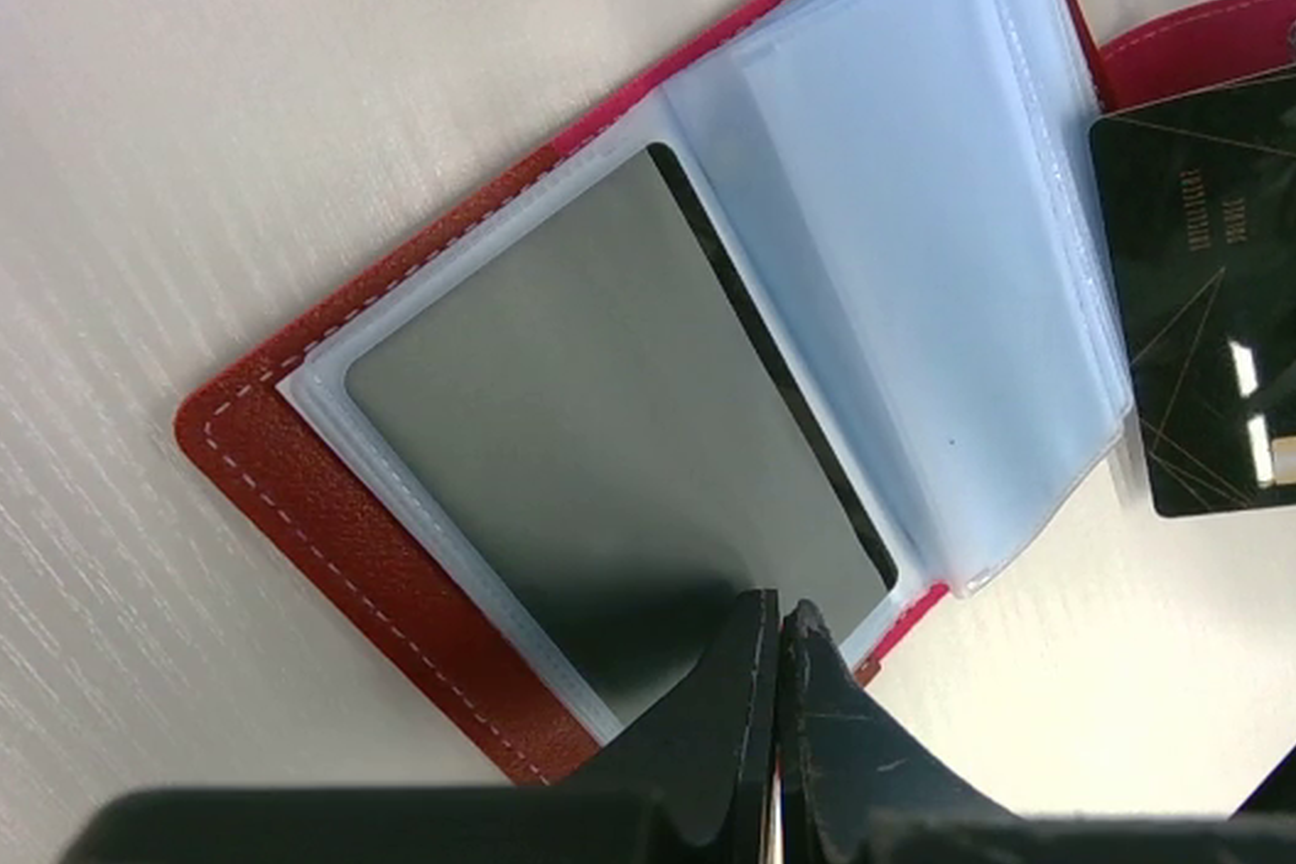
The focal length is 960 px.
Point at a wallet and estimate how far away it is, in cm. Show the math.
Position in the image: (774, 330)
Endpoints: (663, 64), (1013, 556)
Size in pixels = sqrt((1013 - 663)**2 + (556 - 64)**2) = 604 px
Actual size ~ 9.9 cm
Distance = focal length * actual size / size in pixels = 960 * 9.9 / 604 = 15.7 cm
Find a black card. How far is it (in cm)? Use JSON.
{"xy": [1250, 192], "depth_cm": 16.4}
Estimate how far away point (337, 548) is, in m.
0.118
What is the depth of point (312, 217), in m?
0.115
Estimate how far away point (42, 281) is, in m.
0.102
